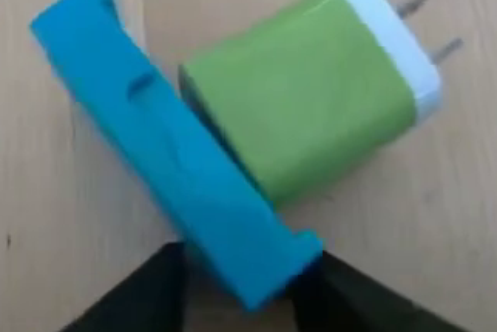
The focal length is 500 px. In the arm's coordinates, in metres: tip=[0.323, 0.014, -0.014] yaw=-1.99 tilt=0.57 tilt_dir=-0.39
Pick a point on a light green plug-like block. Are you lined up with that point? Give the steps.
Light green plug-like block: at (312, 87)
Going straight down, the gripper lands at: (246, 265)
Error right in the picture ≈ 0.009 m
Error up in the picture ≈ 0.027 m
Picture right, in the arm's axes = (cos(yaw), sin(yaw)) = (cos(-1.99), sin(-1.99)) = (-0.407, -0.913)
Picture up, in the arm's axes = (-sin(yaw), cos(yaw)) = (0.913, -0.407)
Move = error right × picture right + error up × picture up = 0.009 × (-0.407, -0.913) + 0.027 × (0.913, -0.407) = (0.021, -0.019) m
New position = tip + move = (0.323, 0.014) + (0.021, -0.019) = (0.344, -0.005) m
Length of the move = √(0.021² + (-0.019)²) = 0.028 m
Lined up (within 0.02 m)? 0.028 ≥ 0.02, so no
